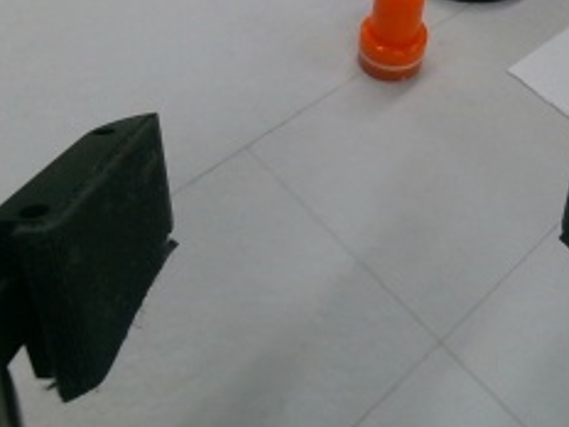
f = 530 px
* **the spot at pixel (491,180) distance to camera (cm):** 18
* **range to the spot at pixel (440,364) (cm):** 15
* **the spot at pixel (477,325) camera distance (cm):** 15
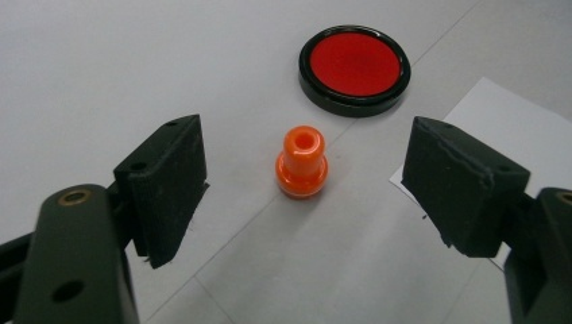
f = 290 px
* **the spot at pixel (441,272) distance to camera (cm):** 13
* **range to the spot at pixel (395,173) (cm):** 16
* **the spot at pixel (107,20) camera distance (cm):** 21
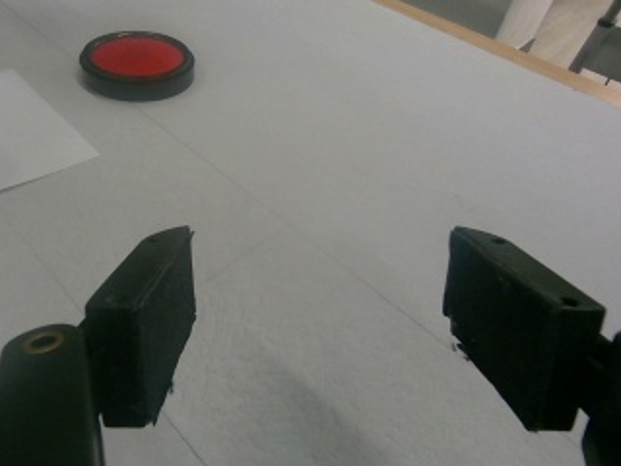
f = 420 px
* **the spot at pixel (212,303) distance to camera (cm):** 16
* **range to the spot at pixel (319,332) (cm):** 16
* **the spot at pixel (540,185) camera distance (cm):** 25
